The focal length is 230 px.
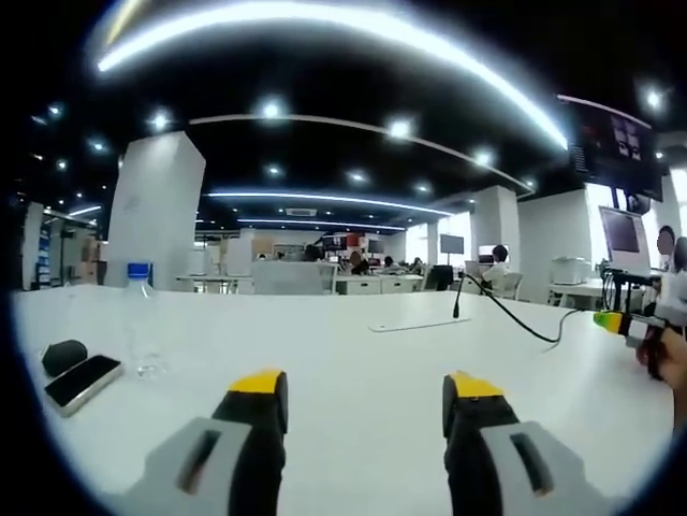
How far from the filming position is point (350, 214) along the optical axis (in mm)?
5461

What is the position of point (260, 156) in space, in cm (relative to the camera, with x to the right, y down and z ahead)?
(-174.7, -191.0, 339.1)

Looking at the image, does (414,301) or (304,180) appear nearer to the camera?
(414,301)

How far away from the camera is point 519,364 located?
260mm

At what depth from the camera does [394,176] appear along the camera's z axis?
430.7 cm

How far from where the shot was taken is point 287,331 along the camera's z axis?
46.7 centimetres

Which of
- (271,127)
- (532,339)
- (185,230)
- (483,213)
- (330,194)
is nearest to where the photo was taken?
(532,339)

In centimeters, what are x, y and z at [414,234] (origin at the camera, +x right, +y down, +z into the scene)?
(152.1, -82.3, 606.0)

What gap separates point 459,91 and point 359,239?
13.444ft

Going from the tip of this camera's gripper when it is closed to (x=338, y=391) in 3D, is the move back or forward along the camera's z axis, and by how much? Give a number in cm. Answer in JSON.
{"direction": "forward", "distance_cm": 11.1}

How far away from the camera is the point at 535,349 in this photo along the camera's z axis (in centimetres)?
29.9

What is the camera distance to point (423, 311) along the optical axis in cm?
71.9

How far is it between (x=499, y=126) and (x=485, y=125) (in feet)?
0.684

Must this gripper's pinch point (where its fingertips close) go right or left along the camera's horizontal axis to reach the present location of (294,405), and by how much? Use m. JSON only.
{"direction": "left", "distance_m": 0.066}

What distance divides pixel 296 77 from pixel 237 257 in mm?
2050

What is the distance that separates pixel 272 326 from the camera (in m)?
0.497

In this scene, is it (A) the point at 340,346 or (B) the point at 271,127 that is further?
(B) the point at 271,127

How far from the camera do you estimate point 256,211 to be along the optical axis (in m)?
5.205

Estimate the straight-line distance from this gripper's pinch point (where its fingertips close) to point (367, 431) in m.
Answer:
0.107

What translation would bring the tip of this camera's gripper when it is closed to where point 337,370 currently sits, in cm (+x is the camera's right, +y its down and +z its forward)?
(-2.8, 9.8, 17.1)

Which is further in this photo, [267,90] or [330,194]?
[330,194]

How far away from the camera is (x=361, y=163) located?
386.8cm

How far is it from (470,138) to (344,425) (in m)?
3.570

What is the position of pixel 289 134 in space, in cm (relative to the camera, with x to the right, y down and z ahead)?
(-106.5, -197.0, 291.5)

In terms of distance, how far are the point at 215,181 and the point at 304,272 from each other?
4380mm

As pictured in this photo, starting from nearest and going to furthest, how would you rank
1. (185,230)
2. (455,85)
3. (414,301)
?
1. (414,301)
2. (455,85)
3. (185,230)

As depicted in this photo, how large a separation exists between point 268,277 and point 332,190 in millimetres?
4306
